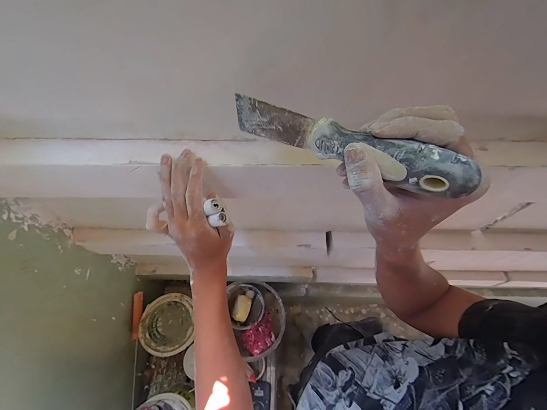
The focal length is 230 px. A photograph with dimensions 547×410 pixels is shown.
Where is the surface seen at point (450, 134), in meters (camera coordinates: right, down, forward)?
(0.105, -0.042, 0.139)

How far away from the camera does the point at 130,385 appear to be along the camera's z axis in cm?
71.8

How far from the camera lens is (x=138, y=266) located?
782 millimetres

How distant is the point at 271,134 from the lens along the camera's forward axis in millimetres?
218

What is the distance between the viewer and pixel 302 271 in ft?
2.487

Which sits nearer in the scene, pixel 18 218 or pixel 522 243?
pixel 18 218

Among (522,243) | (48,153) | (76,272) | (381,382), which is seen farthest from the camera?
(76,272)

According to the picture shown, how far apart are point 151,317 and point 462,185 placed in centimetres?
86.8

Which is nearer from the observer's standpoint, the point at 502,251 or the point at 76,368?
the point at 502,251

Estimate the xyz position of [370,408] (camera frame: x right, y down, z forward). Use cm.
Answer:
(12.8, 27.0, 30.9)

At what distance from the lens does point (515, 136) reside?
0.275 metres

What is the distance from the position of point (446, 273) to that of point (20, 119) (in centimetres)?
99.9

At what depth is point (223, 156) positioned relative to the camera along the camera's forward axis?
289 millimetres

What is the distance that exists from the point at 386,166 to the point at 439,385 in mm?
268

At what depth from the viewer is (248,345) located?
78.2 centimetres

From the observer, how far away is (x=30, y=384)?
1.511ft

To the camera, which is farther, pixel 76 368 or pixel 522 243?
pixel 76 368

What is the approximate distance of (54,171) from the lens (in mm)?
294

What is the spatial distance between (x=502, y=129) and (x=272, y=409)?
971mm

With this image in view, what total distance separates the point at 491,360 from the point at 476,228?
354mm

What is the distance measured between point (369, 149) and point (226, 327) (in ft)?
0.968

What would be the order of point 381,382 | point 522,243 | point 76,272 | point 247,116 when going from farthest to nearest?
1. point 76,272
2. point 522,243
3. point 381,382
4. point 247,116

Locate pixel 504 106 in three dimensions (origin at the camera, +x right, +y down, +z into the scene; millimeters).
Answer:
(228, -97, 230)
